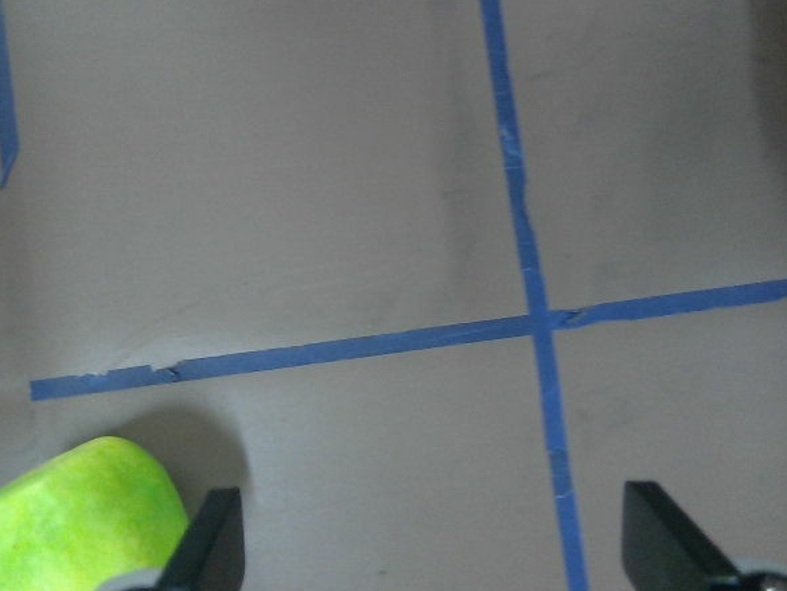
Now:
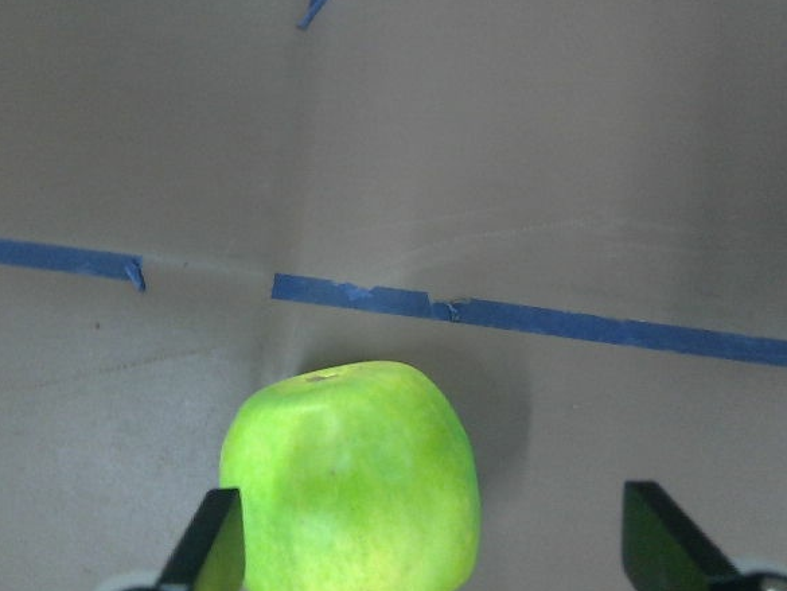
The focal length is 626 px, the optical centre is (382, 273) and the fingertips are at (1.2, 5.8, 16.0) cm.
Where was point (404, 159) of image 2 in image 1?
[107, 266]
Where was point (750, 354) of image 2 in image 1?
[405, 345]
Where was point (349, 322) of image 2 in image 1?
[94, 404]
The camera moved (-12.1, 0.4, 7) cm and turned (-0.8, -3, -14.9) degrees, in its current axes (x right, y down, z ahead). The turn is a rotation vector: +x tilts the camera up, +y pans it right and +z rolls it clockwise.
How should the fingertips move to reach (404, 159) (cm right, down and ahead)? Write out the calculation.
Same point in image 1: (107, 266)
Lens distortion: small
Without the rotation = (107, 266) rotated by (0.8, 3, 14.9) degrees = (157, 193)
Parallax in x = 157 - 404 = -247 px
Pixels from centre = 157 - 382 = -225 px
Depth = (focal length * move right - pixels from centre * move ahead) / parallax = (626 * (-12.1) - (-225) * 7) / (-247) = (-7574.6 - (-1575)) / (-247) = -5999.6 / (-247) = 24.3 cm
Right of the camera = (x - centre x) * depth / focal length = (404 - 382) * 24.3 / 626 = 0.9 cm
Down from the camera = (y - centre y) * depth / focal length = (159 - 273) * 24.3 / 626 = -4.4 cm
Offset = (right, down, depth) - fingertips = (0.9, -4.4, 24.3) - (1.2, 5.8, 16.0) = (-0.3, -10.2, 8.3) cm
Would the fingertips close on that exact spot? no
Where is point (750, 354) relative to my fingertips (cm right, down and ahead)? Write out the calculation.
Same point in image 1: (405, 345)
Lens distortion: small
Without the rotation = (405, 345) rotated by (0.8, 3, 14.9) degrees = (419, 344)
Parallax in x = 419 - 750 = -331 px
Pixels from centre = 419 - 382 = 37 px
Depth = (focal length * move right - pixels from centre * move ahead) / parallax = (626 * (-12.1) - 37 * 7) / (-331) = (-7574.6 - 259) / (-331) = -7833.6 / (-331) = 23.7 cm
Right of the camera = (x - centre x) * depth / focal length = (750 - 382) * 23.7 / 626 = 13.9 cm
Down from the camera = (y - centre y) * depth / focal length = (354 - 273) * 23.7 / 626 = 3.1 cm
Offset = (right, down, depth) - fingertips = (13.9, 3.1, 23.7) - (1.2, 5.8, 16.0) = (12.7, -2.7, 7.7) cm
Would the fingertips close on that exact spot? no
